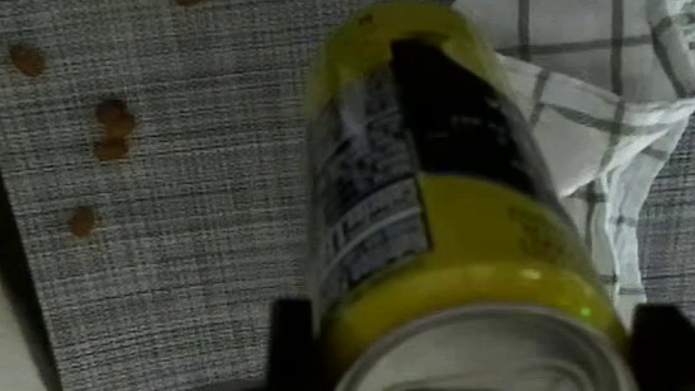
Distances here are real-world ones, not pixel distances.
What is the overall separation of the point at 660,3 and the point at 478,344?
0.29 m

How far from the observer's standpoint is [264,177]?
48.8 centimetres

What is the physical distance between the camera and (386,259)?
0.15 meters

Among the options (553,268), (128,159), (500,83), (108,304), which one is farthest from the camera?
(108,304)

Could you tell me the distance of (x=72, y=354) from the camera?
0.54 m

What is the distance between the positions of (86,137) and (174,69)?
5.9 centimetres

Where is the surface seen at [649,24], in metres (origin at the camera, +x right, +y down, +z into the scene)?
(0.124, -0.070, 0.396)

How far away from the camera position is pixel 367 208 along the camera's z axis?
16.5 cm

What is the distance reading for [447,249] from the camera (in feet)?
0.49

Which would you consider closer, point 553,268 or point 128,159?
point 553,268

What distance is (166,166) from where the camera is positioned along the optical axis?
1.576ft

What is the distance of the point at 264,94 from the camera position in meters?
0.46

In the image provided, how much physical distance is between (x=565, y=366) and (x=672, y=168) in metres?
0.38

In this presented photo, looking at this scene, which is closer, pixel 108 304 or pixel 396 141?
pixel 396 141

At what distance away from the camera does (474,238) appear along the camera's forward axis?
0.494ft

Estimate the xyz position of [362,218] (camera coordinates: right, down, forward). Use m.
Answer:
(0.002, 0.004, 0.164)

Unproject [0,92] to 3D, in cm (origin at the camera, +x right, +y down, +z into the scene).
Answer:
(-17.0, -5.1, 45.1)

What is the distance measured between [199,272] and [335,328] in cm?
37.6

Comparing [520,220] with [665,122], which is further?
[665,122]

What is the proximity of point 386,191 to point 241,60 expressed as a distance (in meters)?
0.30

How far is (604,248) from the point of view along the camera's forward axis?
1.346ft

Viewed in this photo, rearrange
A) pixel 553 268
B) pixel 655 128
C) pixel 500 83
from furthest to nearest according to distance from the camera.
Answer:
1. pixel 655 128
2. pixel 500 83
3. pixel 553 268

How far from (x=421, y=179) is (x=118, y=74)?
317 mm
